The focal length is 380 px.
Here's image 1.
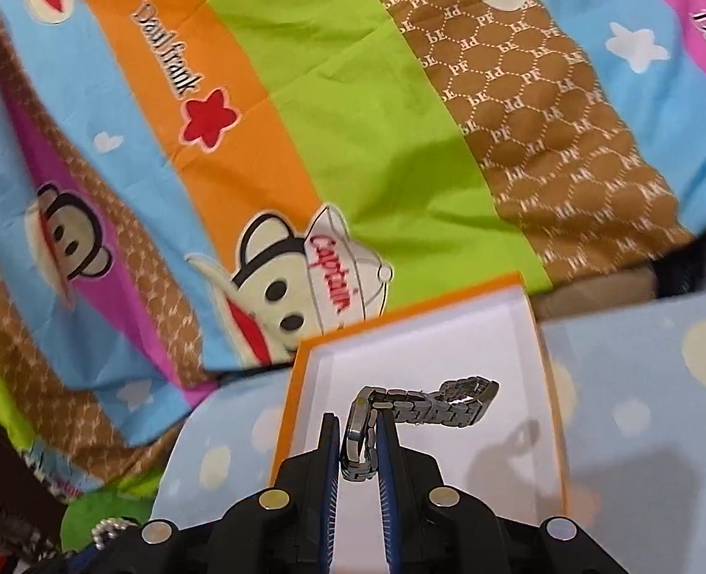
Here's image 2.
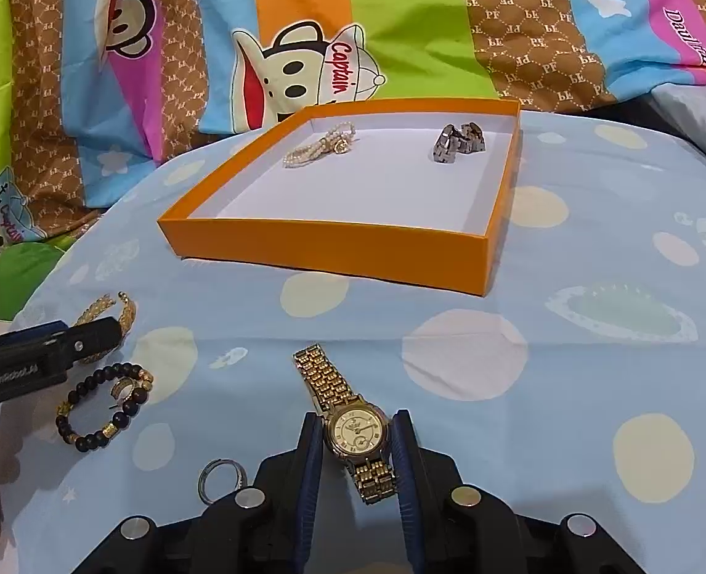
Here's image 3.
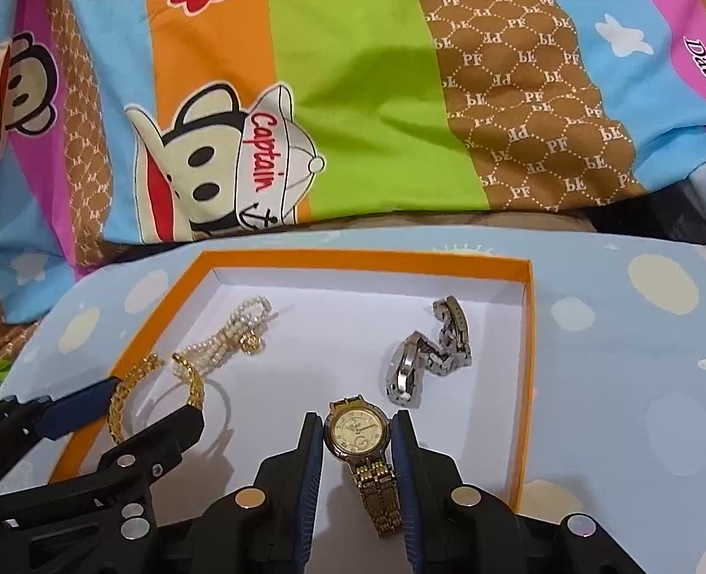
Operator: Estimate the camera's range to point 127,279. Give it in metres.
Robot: Close to 0.315 meters.
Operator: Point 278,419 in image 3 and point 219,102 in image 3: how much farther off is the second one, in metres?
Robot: Point 219,102 in image 3 is farther by 0.164 meters.
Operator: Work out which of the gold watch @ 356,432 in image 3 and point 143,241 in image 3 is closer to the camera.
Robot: The nearer one is the gold watch @ 356,432 in image 3.
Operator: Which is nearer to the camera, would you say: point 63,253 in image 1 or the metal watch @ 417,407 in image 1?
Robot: The metal watch @ 417,407 in image 1, by the look of it.
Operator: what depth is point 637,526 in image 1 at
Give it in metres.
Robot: Approximately 0.131 meters.
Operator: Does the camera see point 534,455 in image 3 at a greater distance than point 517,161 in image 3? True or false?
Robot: false
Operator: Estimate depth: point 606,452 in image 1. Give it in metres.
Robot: Close to 0.172 meters.
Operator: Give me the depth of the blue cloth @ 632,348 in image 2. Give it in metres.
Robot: 0.122 meters.
